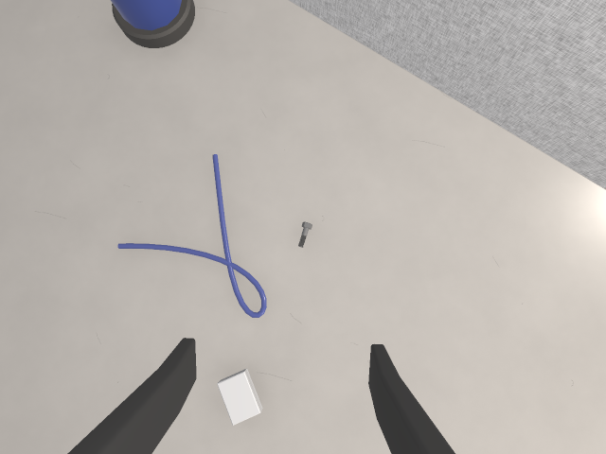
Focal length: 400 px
Depth of the block located at <240, 396> from the viewer (centimeters)?
roughly 38.2 centimeters
Next: pixel <472, 15> or pixel <187, 235>, which is closer to the camera?
pixel <187, 235>
Find the distance between the bolt located at <304, 233> and the camera. Answer in centimeters.
roughly 41.7 centimeters
Please determine how far apart the bolt located at <304, 233> and the block located at <240, 396> are. Answer in centimeters.
roughly 17.1 centimeters
What is the Euclidean distance between pixel <90, 86> and pixel <398, 354> (centimeters)?
roughly 44.7 centimeters
